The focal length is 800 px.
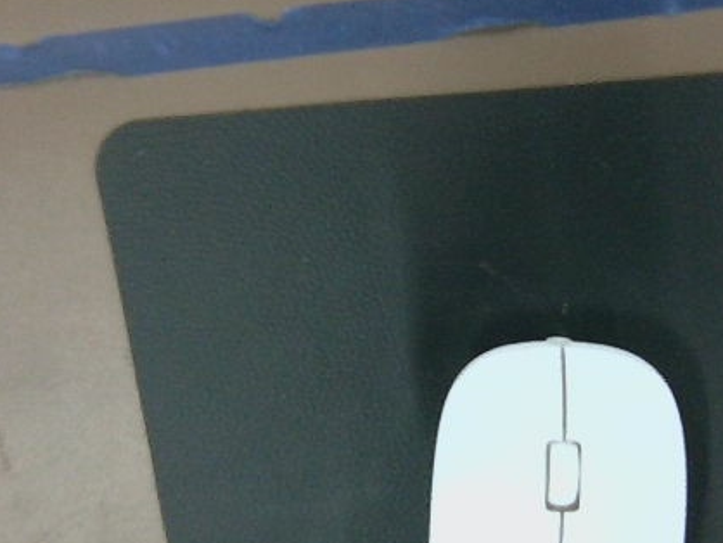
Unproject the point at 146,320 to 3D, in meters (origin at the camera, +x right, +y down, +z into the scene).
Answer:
(-0.050, 0.012, 0.192)

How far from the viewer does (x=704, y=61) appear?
0.170 meters

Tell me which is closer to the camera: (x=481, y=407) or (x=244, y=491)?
(x=481, y=407)

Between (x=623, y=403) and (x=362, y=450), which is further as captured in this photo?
(x=362, y=450)

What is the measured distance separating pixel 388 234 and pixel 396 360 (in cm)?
3.0

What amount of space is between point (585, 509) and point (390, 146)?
0.299ft

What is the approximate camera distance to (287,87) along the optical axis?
17.8 centimetres

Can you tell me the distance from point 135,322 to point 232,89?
0.058 metres

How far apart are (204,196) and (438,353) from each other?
64 millimetres

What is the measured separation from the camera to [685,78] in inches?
6.72

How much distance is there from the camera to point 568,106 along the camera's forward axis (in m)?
0.174

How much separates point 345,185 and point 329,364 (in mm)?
42

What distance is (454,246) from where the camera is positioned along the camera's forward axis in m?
0.182

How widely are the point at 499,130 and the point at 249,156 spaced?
0.181 ft

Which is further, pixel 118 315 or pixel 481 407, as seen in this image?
pixel 118 315

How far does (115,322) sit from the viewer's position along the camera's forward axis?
0.631ft

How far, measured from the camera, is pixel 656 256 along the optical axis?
0.587 ft

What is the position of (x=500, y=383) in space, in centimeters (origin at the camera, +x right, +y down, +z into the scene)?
(3.0, 2.4, 17.1)

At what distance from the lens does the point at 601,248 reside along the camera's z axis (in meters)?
0.180

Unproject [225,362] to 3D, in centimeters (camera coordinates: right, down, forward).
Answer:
(-3.2, 2.2, 19.2)

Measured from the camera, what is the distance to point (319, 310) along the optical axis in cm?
18.8
